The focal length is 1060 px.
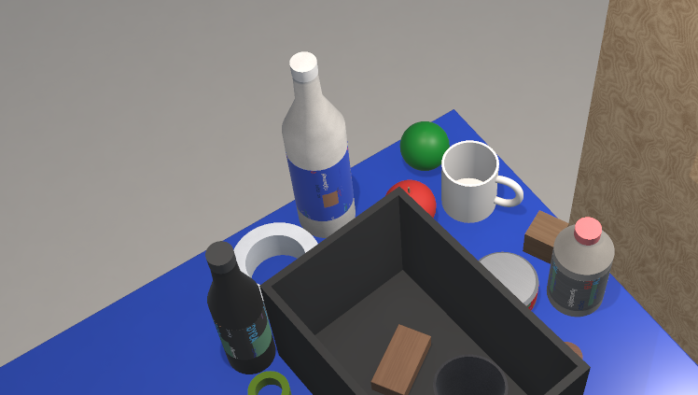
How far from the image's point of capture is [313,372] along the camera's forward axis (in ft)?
3.876

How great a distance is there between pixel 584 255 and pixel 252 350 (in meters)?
0.398

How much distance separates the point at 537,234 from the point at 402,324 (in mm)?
202

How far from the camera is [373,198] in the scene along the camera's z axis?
4.635 ft

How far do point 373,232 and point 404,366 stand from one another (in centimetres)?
16.2

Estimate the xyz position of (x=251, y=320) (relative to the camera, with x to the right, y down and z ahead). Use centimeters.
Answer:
(-10.9, 13.7, 118.1)

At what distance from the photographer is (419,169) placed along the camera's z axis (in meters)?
1.407

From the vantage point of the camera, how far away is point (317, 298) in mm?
1241

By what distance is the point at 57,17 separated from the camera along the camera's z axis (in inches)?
108.64

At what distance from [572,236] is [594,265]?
0.041m

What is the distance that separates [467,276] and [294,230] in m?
0.259

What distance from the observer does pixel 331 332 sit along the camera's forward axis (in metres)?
1.300

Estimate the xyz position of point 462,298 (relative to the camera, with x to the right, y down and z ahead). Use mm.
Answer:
(132, 117, 1228)

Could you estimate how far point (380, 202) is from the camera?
1.203 meters

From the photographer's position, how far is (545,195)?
233.6cm

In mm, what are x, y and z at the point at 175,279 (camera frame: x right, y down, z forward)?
(-223, 106, 1362)

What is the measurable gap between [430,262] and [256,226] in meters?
0.271

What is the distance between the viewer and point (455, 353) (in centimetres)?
127.2
